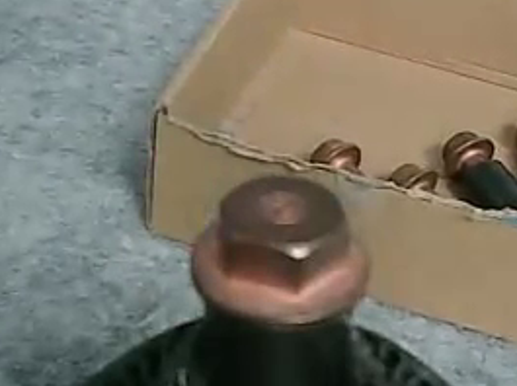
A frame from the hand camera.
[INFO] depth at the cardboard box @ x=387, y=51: 40 cm
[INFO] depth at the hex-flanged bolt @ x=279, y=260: 10 cm
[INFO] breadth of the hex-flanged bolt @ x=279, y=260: 2 cm
